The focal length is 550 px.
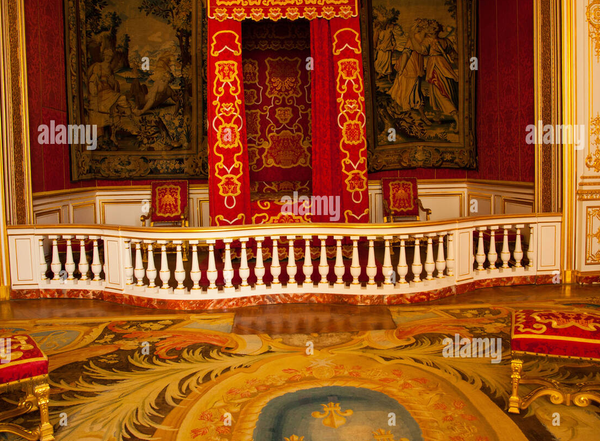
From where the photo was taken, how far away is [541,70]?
18.3 feet

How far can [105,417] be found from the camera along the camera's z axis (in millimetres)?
2720

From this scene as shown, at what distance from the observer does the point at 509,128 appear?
22.1 ft

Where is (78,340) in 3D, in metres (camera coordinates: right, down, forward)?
(-1.59, 0.86, 3.94)

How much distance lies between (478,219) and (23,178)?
4462 millimetres

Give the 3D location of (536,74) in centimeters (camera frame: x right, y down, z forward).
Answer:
(243, -150, 562)

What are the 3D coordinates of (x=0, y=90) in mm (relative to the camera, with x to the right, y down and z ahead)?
(-2815, -1222, 5242)

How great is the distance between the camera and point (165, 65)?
754 centimetres

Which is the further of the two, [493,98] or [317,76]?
[493,98]

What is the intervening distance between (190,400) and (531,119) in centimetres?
505

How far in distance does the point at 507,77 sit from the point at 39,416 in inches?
244

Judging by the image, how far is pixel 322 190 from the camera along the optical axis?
239 inches

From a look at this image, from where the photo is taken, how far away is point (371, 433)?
2.48 meters

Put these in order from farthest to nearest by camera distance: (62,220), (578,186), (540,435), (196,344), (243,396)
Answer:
(62,220)
(578,186)
(196,344)
(243,396)
(540,435)

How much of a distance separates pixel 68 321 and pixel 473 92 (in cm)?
590

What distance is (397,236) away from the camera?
4.80 metres

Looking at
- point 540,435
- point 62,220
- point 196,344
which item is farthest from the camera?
point 62,220

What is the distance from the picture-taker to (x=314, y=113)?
20.0 feet

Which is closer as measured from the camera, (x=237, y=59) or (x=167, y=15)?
(x=237, y=59)

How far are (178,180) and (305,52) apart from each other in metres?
2.46

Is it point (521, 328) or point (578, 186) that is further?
point (578, 186)

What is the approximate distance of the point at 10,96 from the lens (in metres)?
5.33

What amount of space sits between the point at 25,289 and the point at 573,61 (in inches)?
224
